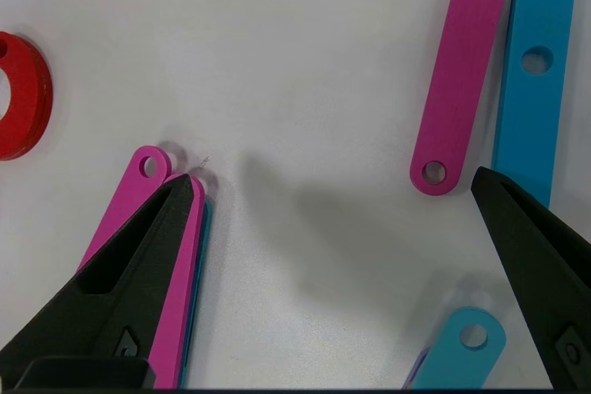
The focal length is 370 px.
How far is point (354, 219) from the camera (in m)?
0.15
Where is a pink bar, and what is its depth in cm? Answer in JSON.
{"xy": [430, 151], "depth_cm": 13.3}
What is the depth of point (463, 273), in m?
0.14
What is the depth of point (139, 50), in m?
0.17
